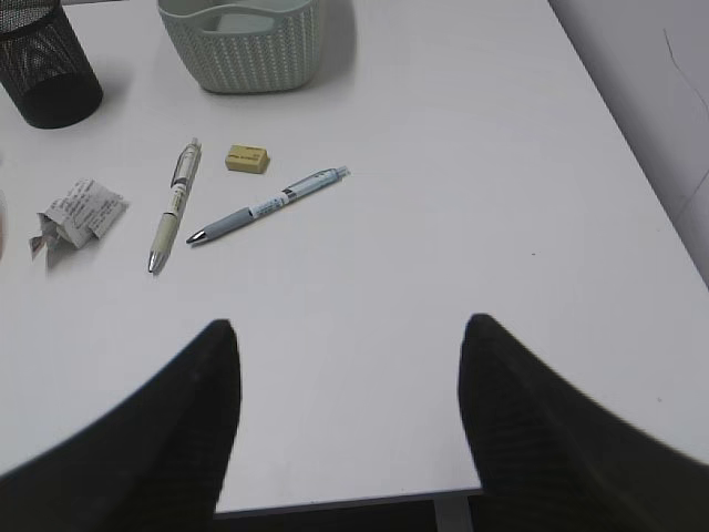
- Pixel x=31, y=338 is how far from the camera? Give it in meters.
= 0.379
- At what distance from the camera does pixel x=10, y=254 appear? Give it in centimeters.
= 42.6
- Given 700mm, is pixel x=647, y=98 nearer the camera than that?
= Yes
